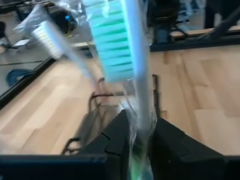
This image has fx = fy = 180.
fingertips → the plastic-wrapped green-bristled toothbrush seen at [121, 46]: 4.9 centimeters.
